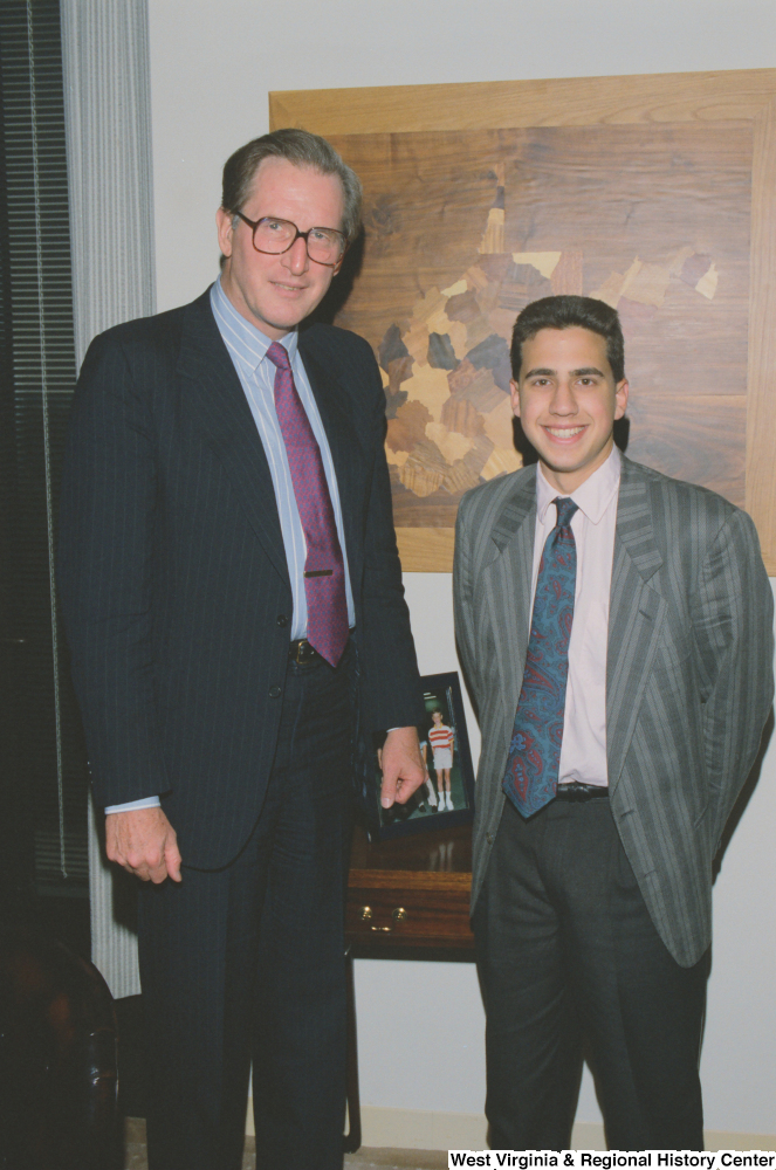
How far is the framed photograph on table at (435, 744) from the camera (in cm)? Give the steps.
Opposite edges: (421, 676), (421, 832)
Real span ≈ 35.4 cm
Span in the image = 832 - 676 = 156 px
Focal length ≈ 930 px
Distance = focal length · real span / span in the image = 930 · 35.4 / 156 = 211.0 cm
